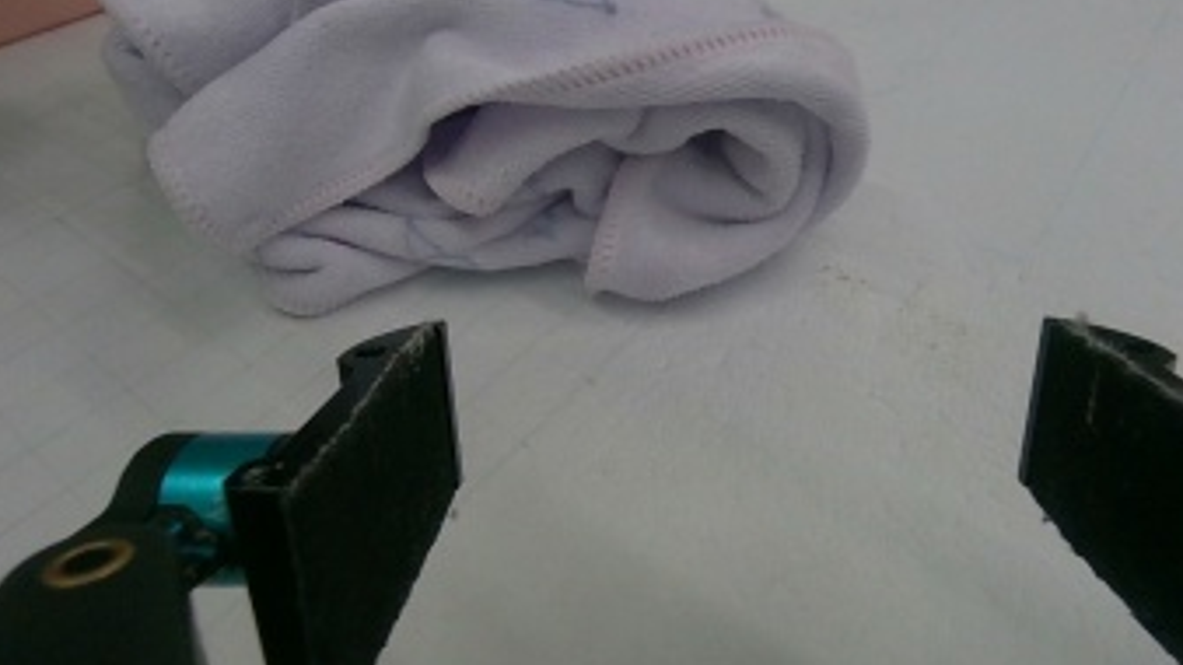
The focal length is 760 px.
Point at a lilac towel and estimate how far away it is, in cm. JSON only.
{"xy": [456, 92], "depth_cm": 17.2}
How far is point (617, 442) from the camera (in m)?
0.18
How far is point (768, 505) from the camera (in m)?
0.17
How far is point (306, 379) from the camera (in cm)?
19.7
